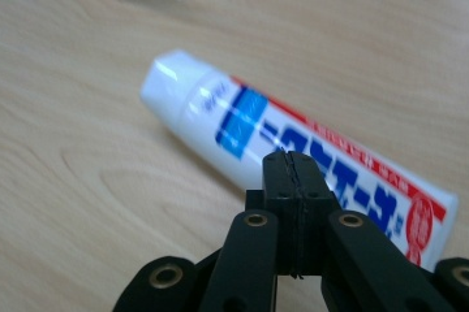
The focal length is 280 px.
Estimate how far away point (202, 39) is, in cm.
19.3
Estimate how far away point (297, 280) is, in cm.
12.5
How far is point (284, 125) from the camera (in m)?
0.13
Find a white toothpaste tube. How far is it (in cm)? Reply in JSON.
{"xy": [235, 125], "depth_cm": 12.9}
